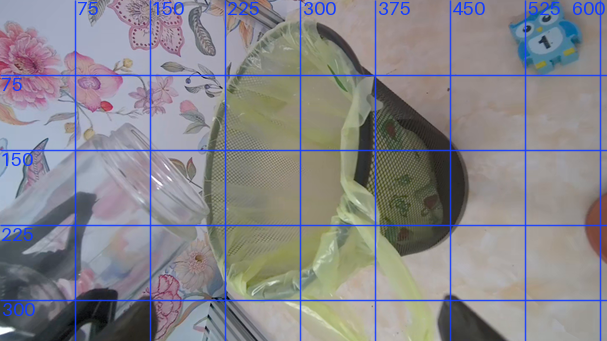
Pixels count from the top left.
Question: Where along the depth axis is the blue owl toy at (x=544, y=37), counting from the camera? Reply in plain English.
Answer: It's 32.6cm away.

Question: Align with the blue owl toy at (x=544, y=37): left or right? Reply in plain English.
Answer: Right for the blue owl toy at (x=544, y=37).

